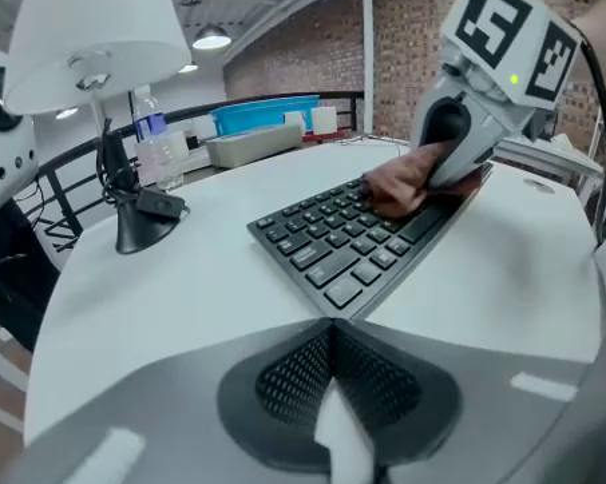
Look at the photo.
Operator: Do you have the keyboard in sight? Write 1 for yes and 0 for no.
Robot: 1
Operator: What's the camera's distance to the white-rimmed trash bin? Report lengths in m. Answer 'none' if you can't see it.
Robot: none
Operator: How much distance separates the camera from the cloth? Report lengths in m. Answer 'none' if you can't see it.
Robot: 0.165m from the camera.
